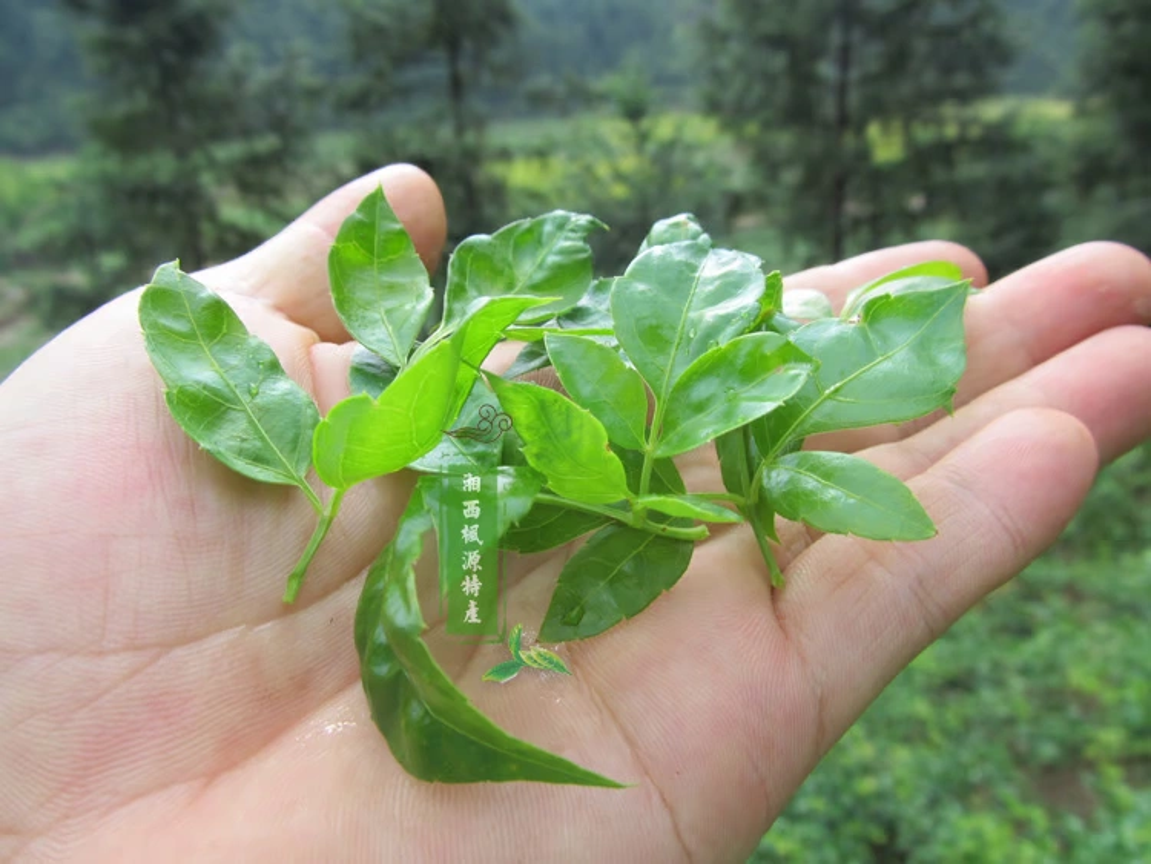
The green leaf near (427,689) appears at a camera distance of 208 mm.
